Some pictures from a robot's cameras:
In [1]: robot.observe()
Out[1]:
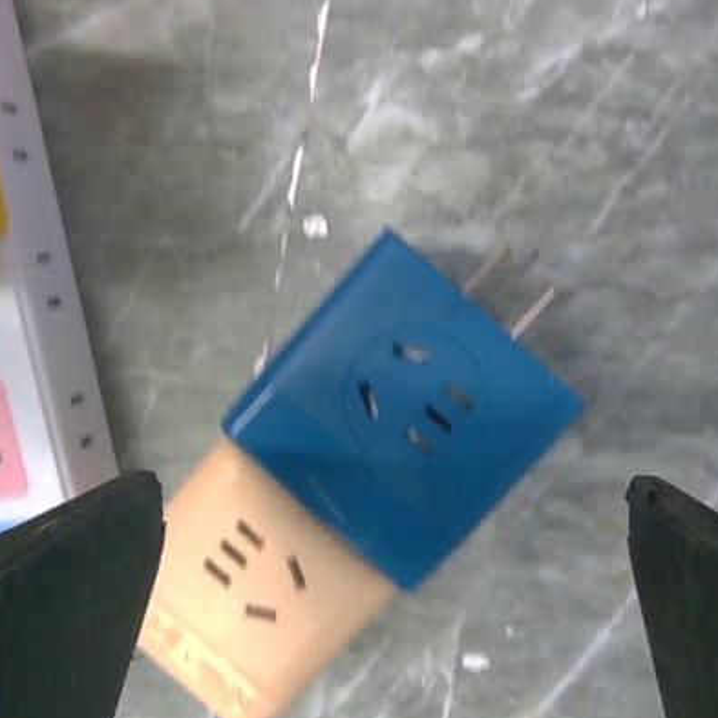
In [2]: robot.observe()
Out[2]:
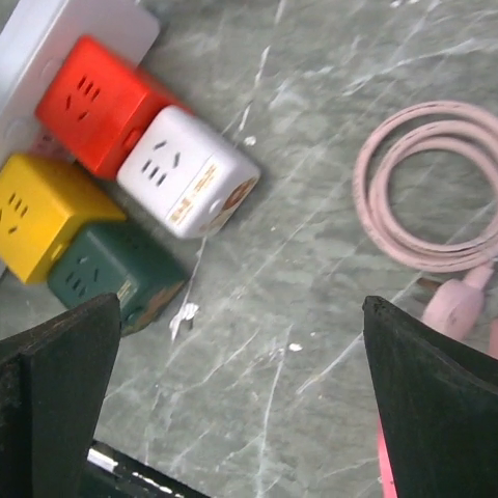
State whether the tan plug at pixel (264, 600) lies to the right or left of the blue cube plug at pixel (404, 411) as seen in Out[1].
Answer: left
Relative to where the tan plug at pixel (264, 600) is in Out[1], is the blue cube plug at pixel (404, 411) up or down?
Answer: up
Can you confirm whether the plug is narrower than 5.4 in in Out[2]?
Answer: yes
